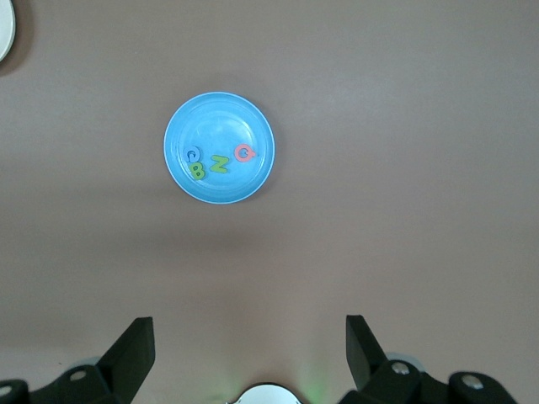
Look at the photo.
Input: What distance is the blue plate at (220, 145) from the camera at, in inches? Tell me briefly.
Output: Along the camera's viewing axis, the blue plate at (220, 145) is 23.5 in out.
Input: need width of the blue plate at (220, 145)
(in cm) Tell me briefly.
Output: For the blue plate at (220, 145), the width is 19.6 cm.
